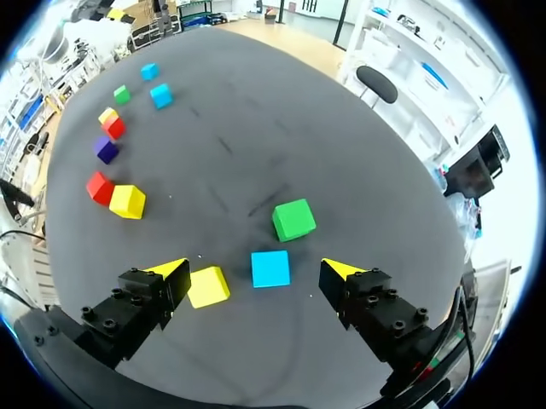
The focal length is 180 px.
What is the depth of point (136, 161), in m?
0.204
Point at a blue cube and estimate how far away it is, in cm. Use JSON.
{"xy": [270, 267], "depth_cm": 13.8}
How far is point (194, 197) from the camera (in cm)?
19.0
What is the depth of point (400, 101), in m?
1.077
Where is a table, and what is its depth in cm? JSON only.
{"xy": [255, 128], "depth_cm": 23.3}
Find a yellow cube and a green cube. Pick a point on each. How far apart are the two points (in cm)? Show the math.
Yellow cube: at (208, 285), depth: about 13.0 cm
Green cube: at (293, 219), depth: about 15.6 cm
Difference across the image: about 8.9 cm
Depth difference = 15.6 - 13.0 = 2.6 cm
Distance = sqrt(difference across the image^2 + depth difference^2) = sqrt(8.9^2 + 2.6^2) = 9.3 cm
